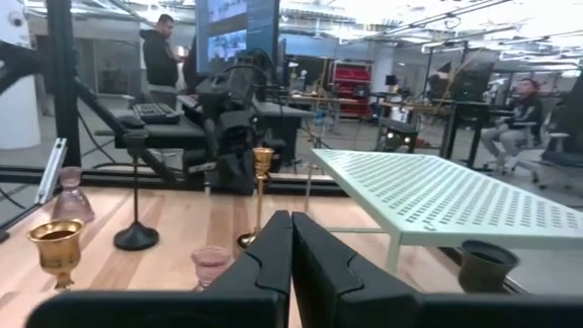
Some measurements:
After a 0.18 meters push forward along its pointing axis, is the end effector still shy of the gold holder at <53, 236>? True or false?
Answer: false
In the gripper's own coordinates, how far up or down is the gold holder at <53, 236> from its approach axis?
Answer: down by 6.5 centimeters
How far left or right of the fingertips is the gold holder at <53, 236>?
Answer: left by 15.1 centimeters
